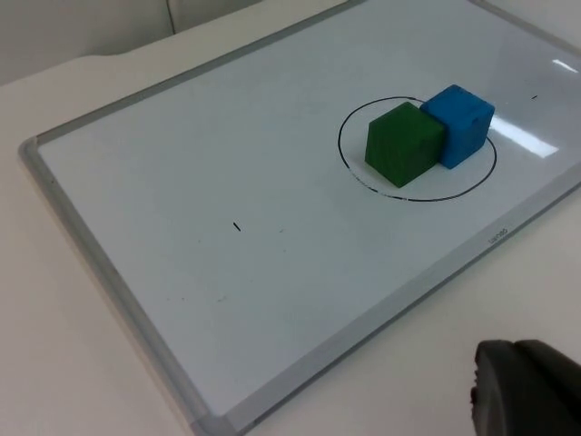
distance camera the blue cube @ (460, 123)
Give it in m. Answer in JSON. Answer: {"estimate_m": 0.510}
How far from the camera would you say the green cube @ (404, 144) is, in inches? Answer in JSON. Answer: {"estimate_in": 19.6}
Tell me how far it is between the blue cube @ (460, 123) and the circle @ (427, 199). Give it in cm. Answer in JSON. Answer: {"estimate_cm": 7.5}
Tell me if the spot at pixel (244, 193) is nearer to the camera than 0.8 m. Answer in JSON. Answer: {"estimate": true}
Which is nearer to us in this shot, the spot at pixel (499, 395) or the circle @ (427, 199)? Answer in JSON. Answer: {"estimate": "spot at pixel (499, 395)"}
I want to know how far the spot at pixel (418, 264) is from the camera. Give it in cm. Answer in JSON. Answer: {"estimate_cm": 46.9}
